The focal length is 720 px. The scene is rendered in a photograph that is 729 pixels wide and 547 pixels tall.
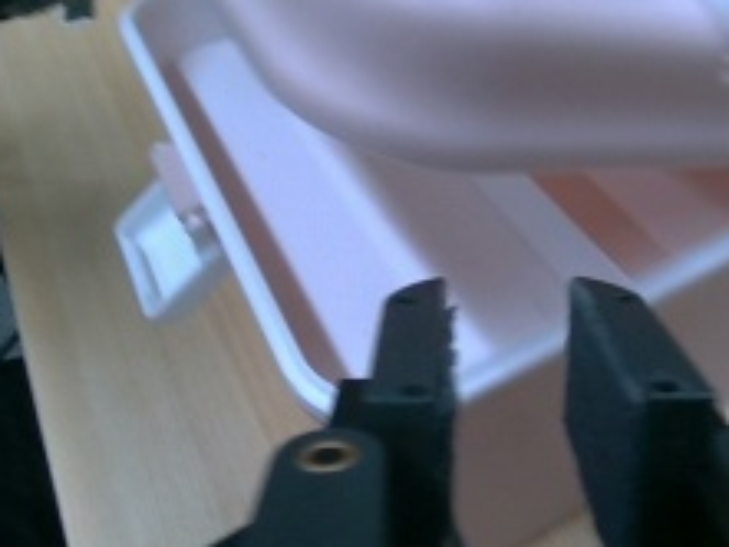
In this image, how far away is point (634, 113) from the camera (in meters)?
0.13

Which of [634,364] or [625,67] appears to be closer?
[634,364]

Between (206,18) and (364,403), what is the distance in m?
0.25

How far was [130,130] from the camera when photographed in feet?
1.49

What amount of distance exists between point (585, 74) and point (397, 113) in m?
0.03

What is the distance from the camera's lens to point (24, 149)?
45.8 centimetres

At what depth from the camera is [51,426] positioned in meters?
0.32

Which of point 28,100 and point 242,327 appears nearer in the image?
point 242,327

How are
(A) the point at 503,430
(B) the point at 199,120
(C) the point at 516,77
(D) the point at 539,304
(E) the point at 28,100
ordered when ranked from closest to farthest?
(C) the point at 516,77 < (A) the point at 503,430 < (D) the point at 539,304 < (B) the point at 199,120 < (E) the point at 28,100

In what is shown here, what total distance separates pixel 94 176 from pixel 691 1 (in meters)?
0.37

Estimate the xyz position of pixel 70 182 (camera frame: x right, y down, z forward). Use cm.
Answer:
(-16.5, -5.1, 43.0)

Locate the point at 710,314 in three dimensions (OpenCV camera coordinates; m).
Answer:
(0.093, 0.011, 0.181)

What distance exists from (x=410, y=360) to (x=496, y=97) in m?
0.05

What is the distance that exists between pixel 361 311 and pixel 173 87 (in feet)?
0.44

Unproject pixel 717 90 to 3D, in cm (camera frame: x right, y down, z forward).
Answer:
(6.8, -3.5, 13.2)

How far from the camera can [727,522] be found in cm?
6.1

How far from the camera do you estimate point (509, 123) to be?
120mm

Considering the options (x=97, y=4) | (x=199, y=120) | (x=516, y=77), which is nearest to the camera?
(x=516, y=77)

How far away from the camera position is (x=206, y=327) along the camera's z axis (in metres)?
0.34

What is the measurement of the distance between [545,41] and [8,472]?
1.278 feet

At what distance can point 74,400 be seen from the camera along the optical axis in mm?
329

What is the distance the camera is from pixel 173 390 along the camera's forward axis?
323 mm

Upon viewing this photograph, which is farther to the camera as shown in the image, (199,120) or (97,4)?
(97,4)
